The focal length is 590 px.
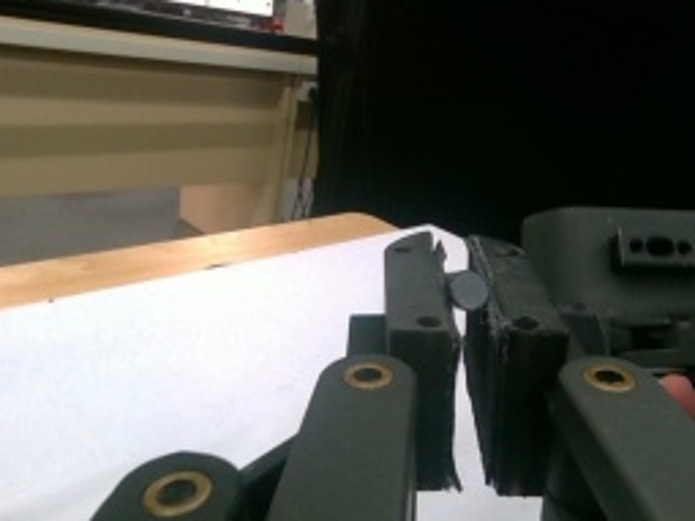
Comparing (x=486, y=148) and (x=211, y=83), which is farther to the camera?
(x=211, y=83)

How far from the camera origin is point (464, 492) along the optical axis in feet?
0.911

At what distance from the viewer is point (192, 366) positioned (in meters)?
0.341

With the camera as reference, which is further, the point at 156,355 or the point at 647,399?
the point at 156,355

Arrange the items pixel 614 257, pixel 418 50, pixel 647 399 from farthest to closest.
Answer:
pixel 418 50 → pixel 614 257 → pixel 647 399

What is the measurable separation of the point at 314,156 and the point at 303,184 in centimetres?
9.5

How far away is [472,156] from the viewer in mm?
1339

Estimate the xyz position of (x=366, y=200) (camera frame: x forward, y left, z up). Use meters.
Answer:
(1.585, -0.054, 0.159)

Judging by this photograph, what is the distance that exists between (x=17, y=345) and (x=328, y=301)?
0.200 m

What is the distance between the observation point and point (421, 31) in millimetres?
1402

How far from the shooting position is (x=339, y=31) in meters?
1.498

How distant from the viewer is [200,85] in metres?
1.688

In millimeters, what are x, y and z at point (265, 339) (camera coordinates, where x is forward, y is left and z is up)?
(380, 51, -50)

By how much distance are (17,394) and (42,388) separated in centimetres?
1.1

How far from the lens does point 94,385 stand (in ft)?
1.025

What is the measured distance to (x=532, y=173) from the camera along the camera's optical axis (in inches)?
48.45

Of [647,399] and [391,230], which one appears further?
[391,230]

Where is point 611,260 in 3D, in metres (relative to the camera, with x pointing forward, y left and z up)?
(0.124, -0.057, 0.000)

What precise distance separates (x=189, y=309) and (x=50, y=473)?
0.159 m

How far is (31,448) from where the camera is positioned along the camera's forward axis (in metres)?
0.265

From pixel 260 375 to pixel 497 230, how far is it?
3.434 feet

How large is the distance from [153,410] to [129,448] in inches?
1.17

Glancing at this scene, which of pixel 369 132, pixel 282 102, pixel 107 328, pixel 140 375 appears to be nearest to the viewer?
pixel 140 375
